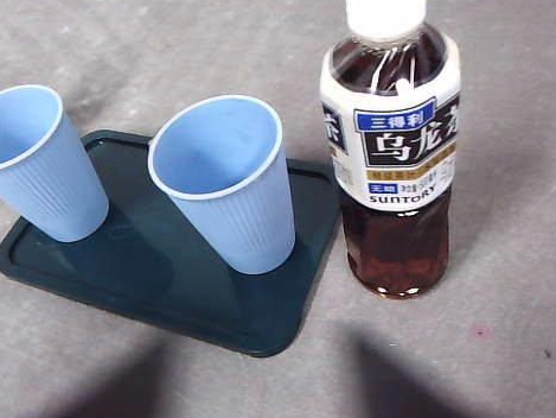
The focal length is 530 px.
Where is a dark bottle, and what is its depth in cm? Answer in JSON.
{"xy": [390, 154], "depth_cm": 24.2}
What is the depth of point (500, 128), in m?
0.411
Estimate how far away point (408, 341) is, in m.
0.334
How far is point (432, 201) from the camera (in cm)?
27.5
